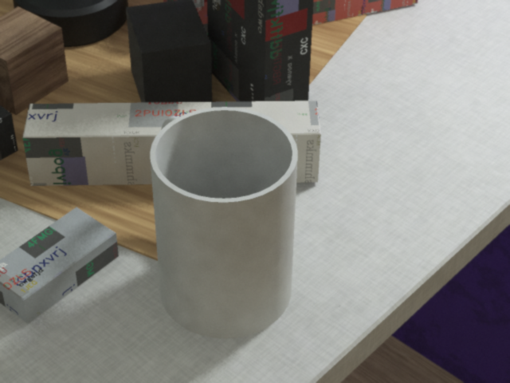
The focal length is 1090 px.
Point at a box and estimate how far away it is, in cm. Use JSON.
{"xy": [54, 263], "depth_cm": 67.1}
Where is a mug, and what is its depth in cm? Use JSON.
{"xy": [229, 238], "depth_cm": 60.0}
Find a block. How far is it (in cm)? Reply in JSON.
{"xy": [170, 53], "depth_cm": 77.8}
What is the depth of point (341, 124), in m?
0.812
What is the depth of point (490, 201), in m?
0.750
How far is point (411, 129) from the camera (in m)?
0.808
